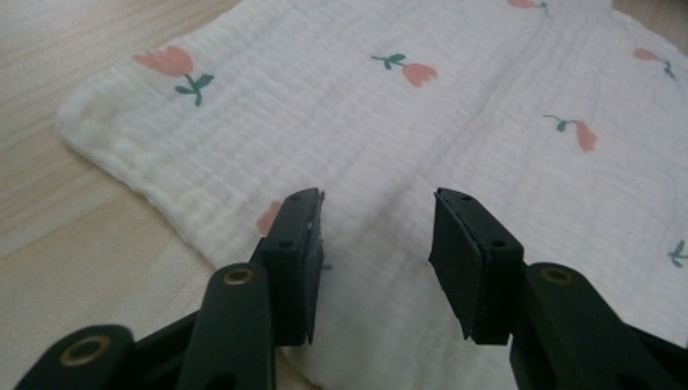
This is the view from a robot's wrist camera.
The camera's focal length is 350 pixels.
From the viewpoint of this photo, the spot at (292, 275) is 69 millimetres away.
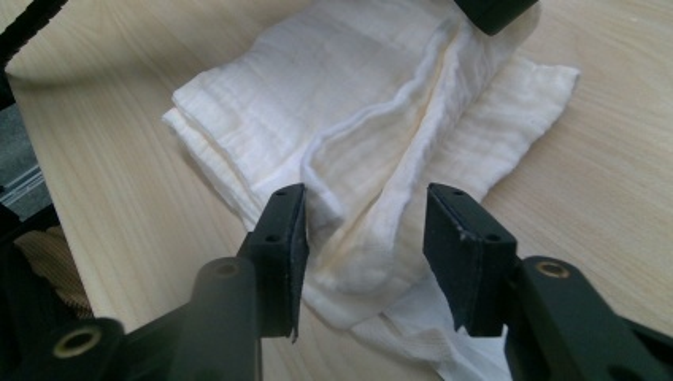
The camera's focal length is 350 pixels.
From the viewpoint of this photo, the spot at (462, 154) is 144 millimetres away.
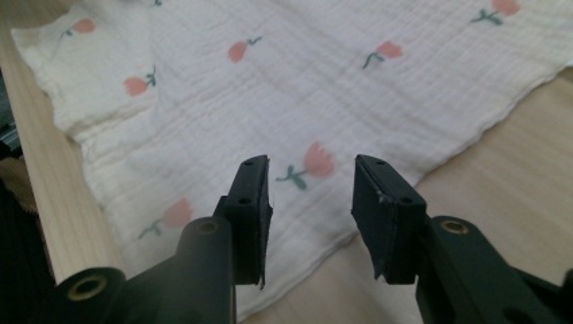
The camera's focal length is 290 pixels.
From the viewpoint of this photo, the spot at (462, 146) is 138 millimetres away.
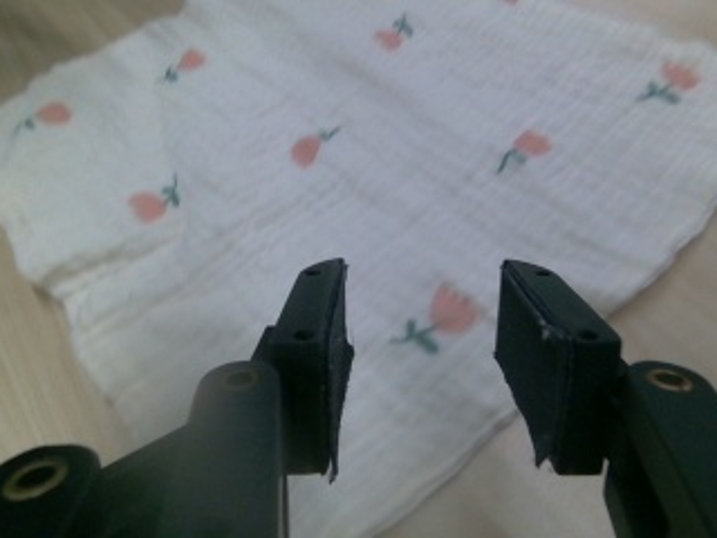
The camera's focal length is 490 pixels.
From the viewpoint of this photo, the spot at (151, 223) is 201 millimetres away.
